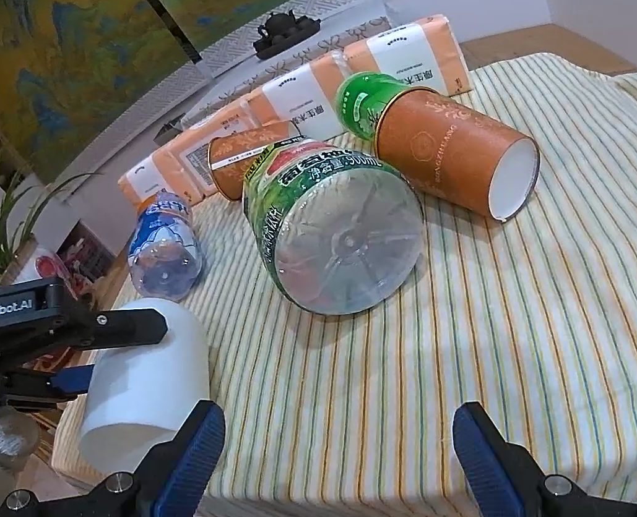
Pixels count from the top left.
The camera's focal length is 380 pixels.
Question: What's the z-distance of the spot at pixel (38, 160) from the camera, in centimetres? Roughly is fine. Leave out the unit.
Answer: 202

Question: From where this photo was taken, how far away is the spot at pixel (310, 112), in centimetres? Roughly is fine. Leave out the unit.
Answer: 39

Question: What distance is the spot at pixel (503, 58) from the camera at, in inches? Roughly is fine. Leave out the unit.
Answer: 45

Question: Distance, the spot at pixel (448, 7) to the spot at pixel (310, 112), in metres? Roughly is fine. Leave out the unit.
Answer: 1.45

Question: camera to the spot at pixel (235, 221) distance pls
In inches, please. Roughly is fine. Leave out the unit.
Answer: 15

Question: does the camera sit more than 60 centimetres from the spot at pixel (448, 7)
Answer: Yes

